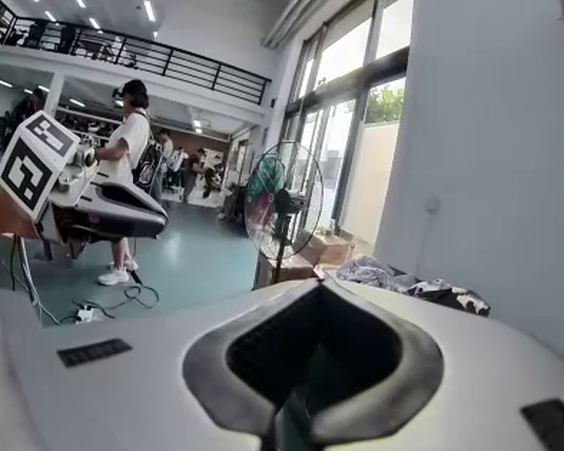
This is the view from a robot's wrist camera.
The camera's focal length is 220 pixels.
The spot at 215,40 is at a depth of 3.82 meters.
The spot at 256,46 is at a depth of 4.18 meters.
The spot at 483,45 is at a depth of 0.63 meters.
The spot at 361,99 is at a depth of 2.14 meters.
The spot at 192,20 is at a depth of 3.44 meters.
